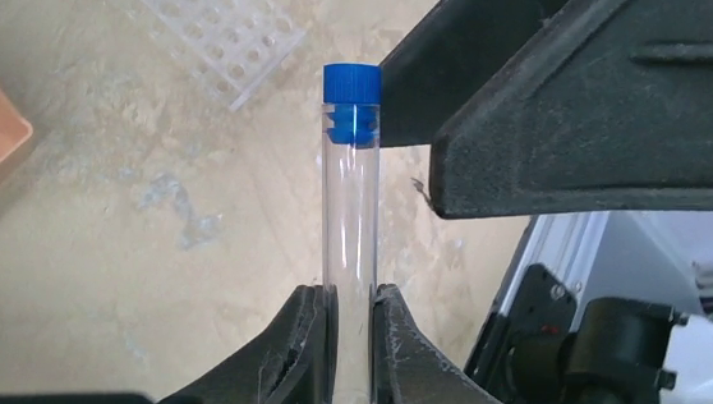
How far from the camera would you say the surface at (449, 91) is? 0.132 m
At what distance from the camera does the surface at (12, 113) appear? 0.289 m
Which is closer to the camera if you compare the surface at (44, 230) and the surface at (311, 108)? The surface at (44, 230)
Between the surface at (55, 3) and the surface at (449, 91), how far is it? 0.325 m
